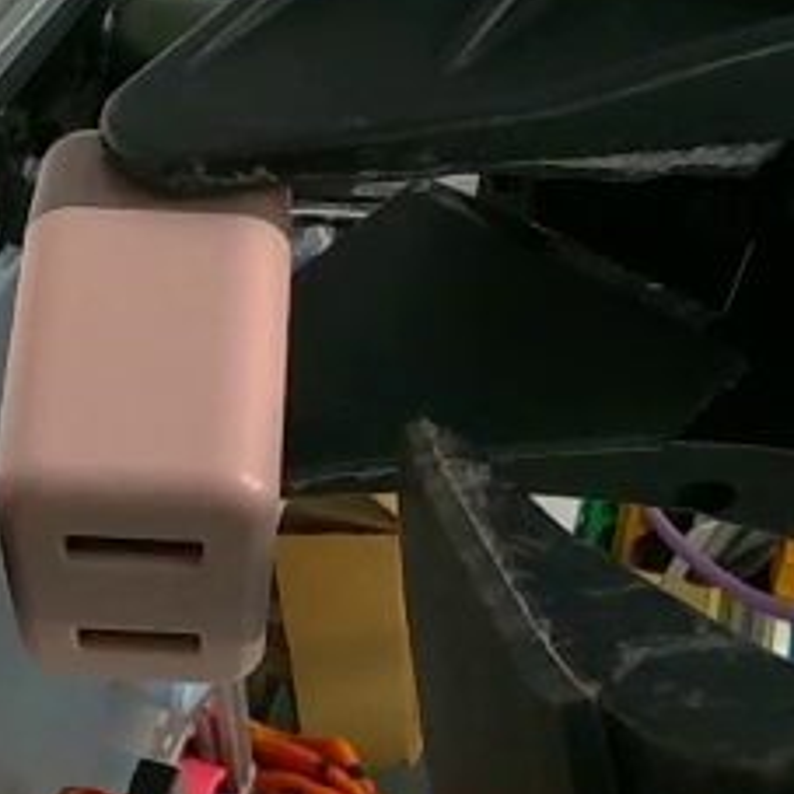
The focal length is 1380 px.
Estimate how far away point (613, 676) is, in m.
0.08
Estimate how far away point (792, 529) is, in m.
0.19
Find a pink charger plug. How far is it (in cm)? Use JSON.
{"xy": [138, 456], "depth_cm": 12.1}
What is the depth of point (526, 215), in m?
0.22
